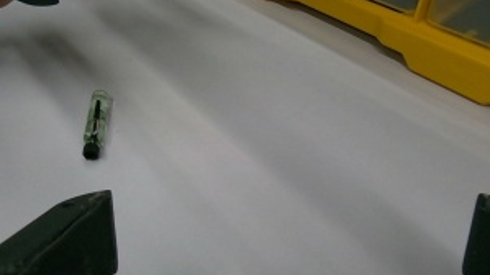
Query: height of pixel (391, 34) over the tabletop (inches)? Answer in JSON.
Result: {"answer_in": 0.7}
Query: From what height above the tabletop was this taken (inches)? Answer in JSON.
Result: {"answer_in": 5.4}
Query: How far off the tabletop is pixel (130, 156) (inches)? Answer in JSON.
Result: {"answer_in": 0.0}
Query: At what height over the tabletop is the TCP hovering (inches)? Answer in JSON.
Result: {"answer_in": 1.8}
